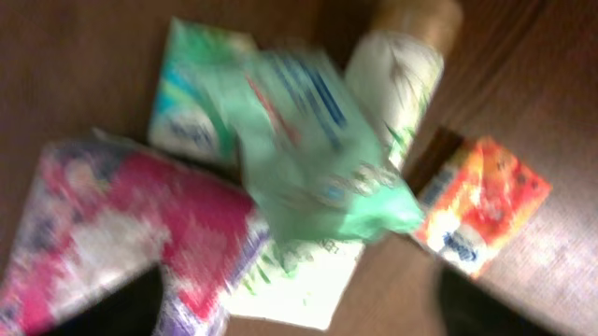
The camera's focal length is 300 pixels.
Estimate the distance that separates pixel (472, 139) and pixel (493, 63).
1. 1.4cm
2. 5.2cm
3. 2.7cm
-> 2
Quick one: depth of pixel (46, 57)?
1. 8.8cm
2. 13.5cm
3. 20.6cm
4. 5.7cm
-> 3
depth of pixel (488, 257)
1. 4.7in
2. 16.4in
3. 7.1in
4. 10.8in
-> 3
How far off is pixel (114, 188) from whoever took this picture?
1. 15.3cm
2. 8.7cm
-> 1
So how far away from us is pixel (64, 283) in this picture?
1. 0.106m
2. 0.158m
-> 2
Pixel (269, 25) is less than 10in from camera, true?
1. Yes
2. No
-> 1
